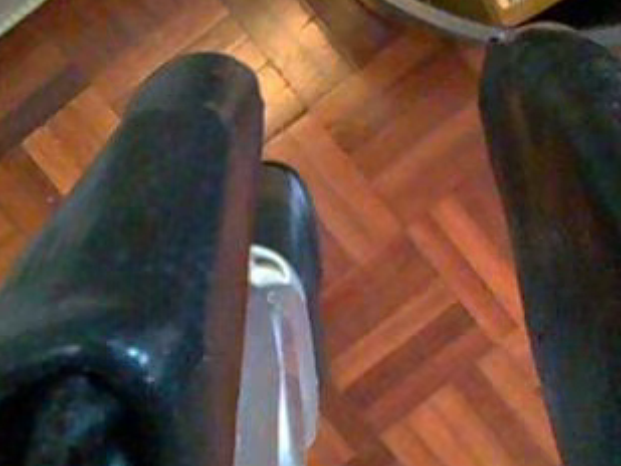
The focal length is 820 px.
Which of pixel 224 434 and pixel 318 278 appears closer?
pixel 224 434

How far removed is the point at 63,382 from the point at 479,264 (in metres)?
0.604

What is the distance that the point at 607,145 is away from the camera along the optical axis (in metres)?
0.067

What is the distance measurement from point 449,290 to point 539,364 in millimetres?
577

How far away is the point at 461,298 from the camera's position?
0.654m

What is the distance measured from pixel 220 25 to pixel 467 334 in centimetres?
31.5

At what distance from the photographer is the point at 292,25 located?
631 millimetres

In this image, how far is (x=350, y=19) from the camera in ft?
2.062

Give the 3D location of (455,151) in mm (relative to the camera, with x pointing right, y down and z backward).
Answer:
(115, -64, -639)

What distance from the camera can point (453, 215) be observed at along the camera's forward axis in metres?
0.646

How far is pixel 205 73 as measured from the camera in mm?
87

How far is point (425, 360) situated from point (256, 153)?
0.593 metres

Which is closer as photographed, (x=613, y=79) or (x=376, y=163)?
(x=613, y=79)

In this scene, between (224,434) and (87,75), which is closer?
(224,434)

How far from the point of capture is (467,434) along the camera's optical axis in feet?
2.194

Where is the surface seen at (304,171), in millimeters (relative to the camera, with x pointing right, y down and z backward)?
(-4, -49, -651)

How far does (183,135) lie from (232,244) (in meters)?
0.011

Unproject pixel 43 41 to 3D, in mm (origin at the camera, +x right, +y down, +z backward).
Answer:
(-207, -149, -635)

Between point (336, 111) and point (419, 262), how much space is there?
0.451 feet

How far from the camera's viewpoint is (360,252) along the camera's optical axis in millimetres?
657

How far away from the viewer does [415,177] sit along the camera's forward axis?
0.645 m
